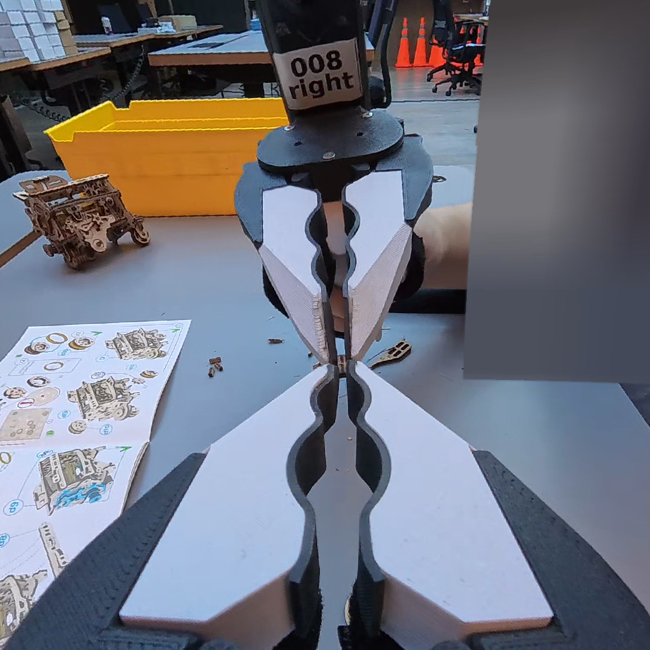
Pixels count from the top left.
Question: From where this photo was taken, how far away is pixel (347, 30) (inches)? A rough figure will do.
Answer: 9 inches.

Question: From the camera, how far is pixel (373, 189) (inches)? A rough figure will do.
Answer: 8 inches.

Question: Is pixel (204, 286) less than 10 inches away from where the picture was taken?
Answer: No.

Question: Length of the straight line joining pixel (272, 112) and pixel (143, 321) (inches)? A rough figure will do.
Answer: 19 inches.

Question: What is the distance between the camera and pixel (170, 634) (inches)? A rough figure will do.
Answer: 2 inches.

